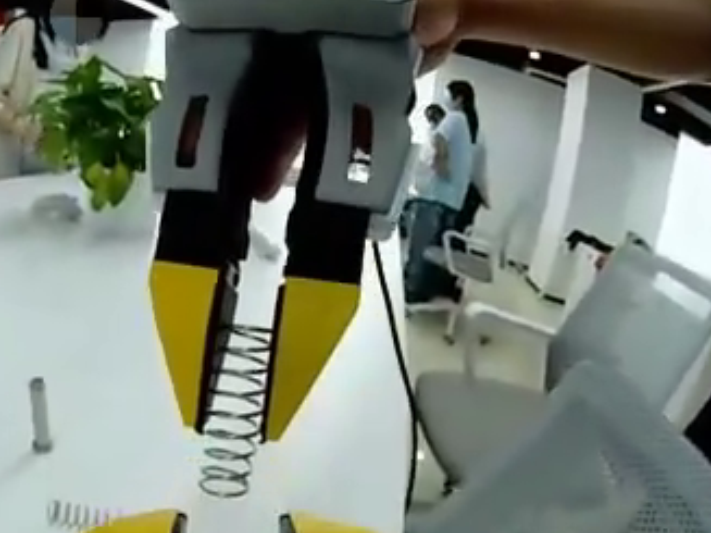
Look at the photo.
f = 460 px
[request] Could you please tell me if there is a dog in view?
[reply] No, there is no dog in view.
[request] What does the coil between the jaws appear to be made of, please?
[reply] Metal wire
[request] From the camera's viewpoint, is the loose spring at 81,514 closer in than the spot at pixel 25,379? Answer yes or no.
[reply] Yes.
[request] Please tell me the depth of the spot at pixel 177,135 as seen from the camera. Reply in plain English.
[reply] Seen from the camera, the spot at pixel 177,135 lies at a depth of 5.0 in.
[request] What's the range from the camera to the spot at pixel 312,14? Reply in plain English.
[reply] The distance from the camera to the spot at pixel 312,14 is 4.9 in.
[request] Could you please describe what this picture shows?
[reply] A gripper with yellow-tipped jaws holds a coiled spring over a white table in a bright office, with a leafy plant, grey chairs and people in the background.
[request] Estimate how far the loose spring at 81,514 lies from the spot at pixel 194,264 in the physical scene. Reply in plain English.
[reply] A straight line from the spot at pixel 194,264 to the loose spring at 81,514 would be 8.2 in long.
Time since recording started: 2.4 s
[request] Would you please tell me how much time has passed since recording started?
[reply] 2.4 s
